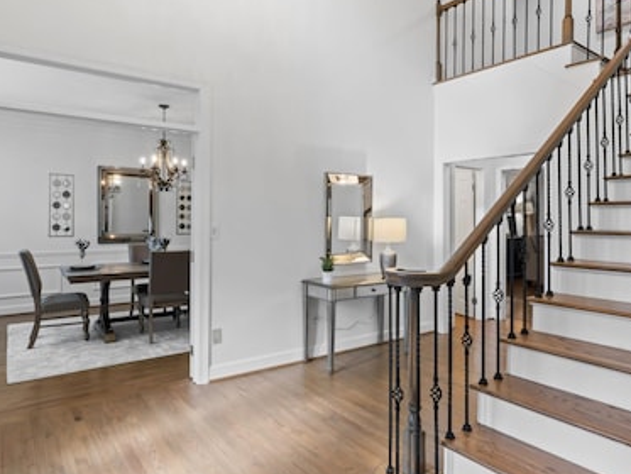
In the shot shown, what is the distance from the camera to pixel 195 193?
3.82 metres

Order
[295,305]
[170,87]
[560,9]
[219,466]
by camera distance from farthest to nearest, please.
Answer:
[560,9], [295,305], [170,87], [219,466]

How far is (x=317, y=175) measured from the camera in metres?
4.47

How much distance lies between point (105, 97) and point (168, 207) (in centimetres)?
238

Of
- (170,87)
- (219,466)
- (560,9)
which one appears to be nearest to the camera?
(219,466)

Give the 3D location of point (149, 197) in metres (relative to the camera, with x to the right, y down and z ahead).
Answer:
(-2.76, -0.69, 8.00)

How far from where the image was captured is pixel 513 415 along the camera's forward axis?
7.19 ft

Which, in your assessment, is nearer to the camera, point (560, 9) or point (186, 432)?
point (186, 432)

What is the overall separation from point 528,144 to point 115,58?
3694 millimetres

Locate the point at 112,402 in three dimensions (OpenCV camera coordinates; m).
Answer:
(-1.47, 1.18, 3.60)

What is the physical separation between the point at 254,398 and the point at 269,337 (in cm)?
72

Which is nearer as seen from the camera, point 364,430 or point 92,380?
point 364,430

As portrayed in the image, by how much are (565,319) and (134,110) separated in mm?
6509

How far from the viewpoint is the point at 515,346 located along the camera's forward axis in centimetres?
242

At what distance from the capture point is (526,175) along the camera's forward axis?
2.39 metres

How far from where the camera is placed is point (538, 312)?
102 inches

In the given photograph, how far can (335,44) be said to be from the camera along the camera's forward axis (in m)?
4.50

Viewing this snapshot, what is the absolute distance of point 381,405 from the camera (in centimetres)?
344

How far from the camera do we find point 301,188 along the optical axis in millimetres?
4387

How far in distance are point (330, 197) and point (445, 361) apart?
1.82 meters

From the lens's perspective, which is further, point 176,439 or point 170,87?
point 170,87

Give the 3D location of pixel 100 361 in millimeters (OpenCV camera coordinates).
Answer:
(-1989, 1137, 4578)

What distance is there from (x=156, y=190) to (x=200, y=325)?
4.79m
